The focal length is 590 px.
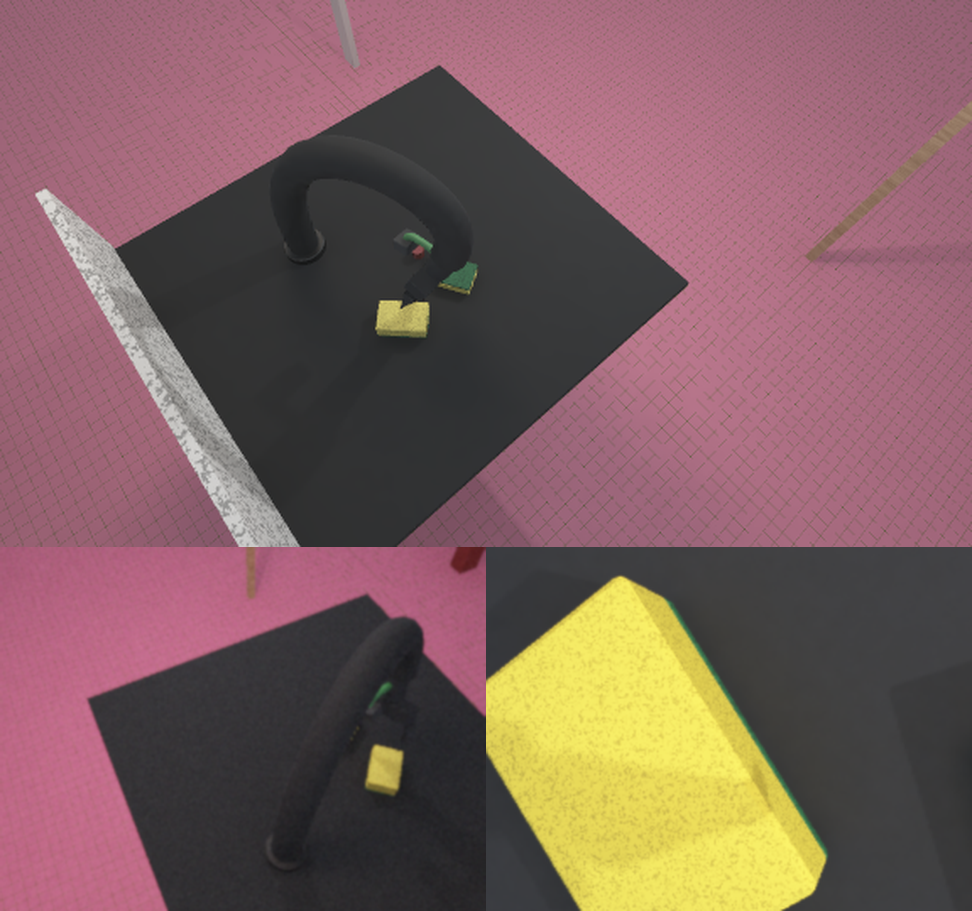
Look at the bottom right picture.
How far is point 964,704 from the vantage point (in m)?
0.177

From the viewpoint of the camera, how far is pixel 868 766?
0.606 ft

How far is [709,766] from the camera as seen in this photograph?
0.158m

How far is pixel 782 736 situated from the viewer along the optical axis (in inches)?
7.53

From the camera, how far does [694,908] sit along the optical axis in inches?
6.32

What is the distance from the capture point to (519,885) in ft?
0.716

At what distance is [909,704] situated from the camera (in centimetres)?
18.1

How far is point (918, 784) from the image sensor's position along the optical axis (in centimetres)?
18.1

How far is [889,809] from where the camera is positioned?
183mm
